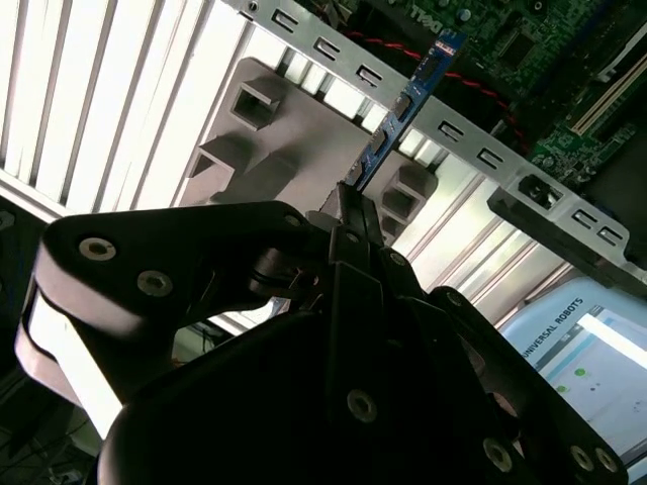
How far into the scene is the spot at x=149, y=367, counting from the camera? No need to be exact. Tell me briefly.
Maybe 7 cm.
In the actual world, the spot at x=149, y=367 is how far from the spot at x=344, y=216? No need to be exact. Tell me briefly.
That's roughly 8 cm.
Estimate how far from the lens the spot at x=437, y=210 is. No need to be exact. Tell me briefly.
Approximately 37 cm.
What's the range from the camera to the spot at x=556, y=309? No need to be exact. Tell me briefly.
Around 36 cm.
